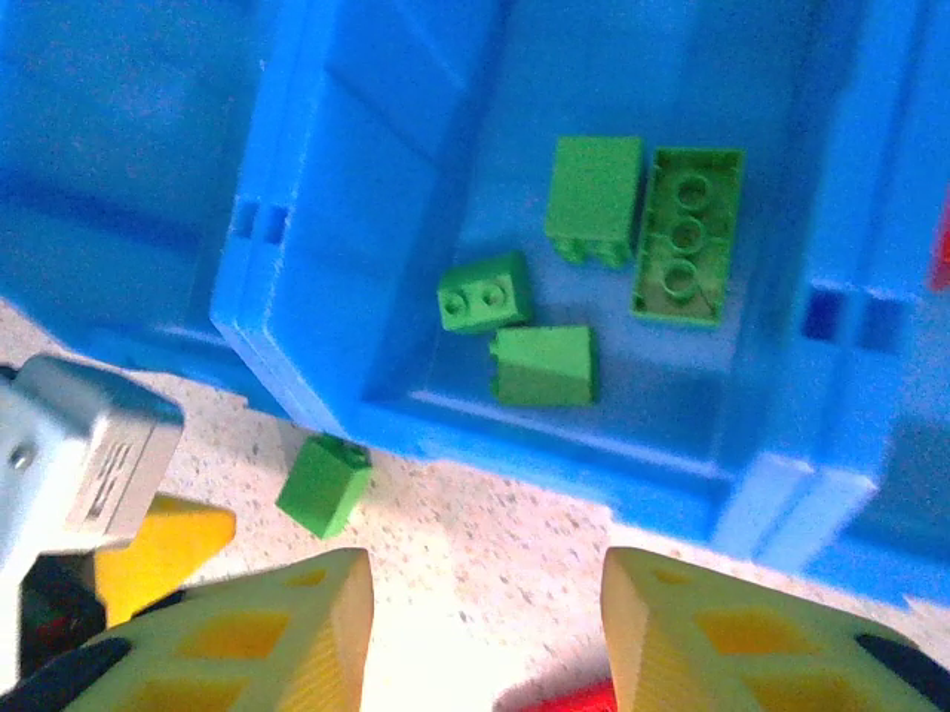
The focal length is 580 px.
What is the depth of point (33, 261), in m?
0.248
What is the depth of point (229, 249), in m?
0.171
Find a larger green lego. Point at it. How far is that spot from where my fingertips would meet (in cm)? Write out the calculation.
Where the fingertips would meet: at (485, 577), depth ~ 9.3 cm
Larger green lego: at (331, 470), depth ~ 26.8 cm
Forward = object depth - fingertip depth = 26.8 - 9.3 = 17.5 cm
Right of the fingertips ~ -6.8 cm
Down from the fingertips ~ 1.6 cm
Total distance = sqrt(forward**2 + right**2 + down**2) = sqrt(17.5**2 + (-6.8)**2 + 1.6**2) = 18.8 cm
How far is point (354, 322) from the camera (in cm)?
20.4
